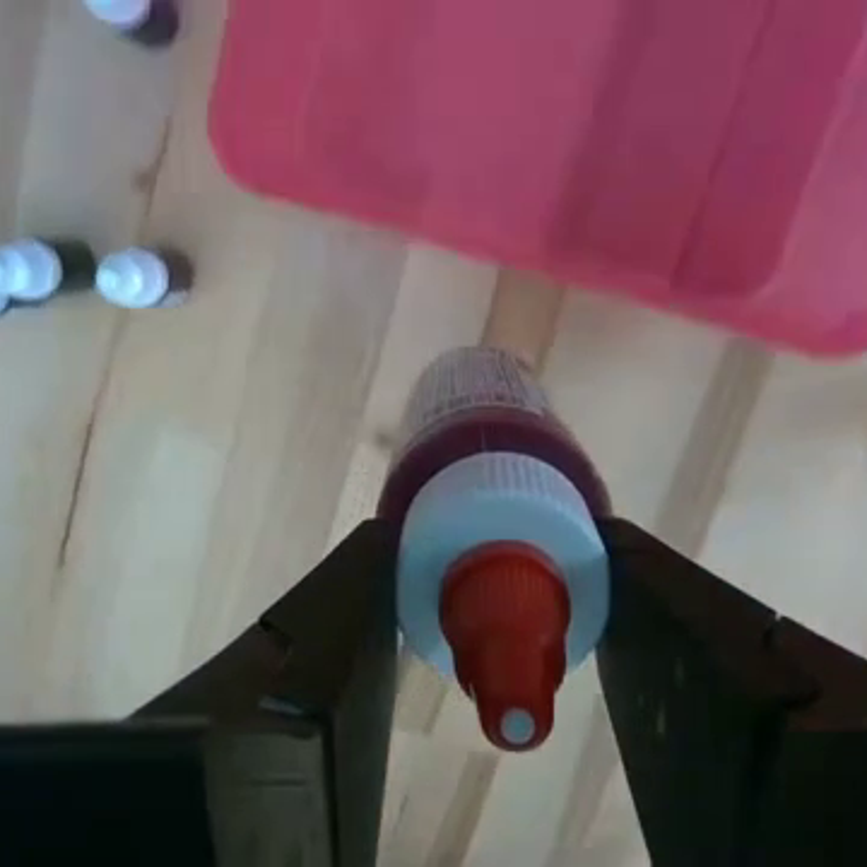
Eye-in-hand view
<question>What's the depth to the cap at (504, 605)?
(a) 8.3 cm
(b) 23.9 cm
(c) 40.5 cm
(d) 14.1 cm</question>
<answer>(a) 8.3 cm</answer>
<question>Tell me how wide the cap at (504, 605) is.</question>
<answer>1.2 cm</answer>
